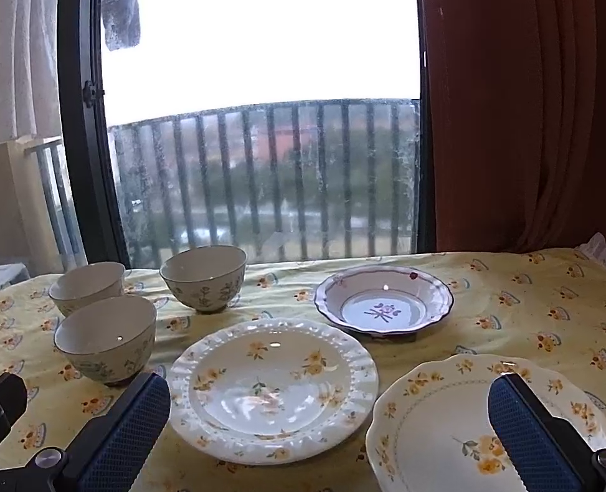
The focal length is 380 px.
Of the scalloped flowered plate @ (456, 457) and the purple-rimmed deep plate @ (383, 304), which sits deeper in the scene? purple-rimmed deep plate
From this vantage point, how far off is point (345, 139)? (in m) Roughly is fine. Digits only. 0.77
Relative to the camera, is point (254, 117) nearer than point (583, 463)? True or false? False
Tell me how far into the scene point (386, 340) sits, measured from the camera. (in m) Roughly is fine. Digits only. 0.43
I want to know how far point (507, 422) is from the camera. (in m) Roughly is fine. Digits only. 0.09
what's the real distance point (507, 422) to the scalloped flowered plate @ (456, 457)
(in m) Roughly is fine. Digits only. 0.23
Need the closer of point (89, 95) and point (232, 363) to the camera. point (232, 363)
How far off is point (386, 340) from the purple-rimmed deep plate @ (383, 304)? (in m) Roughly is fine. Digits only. 0.08
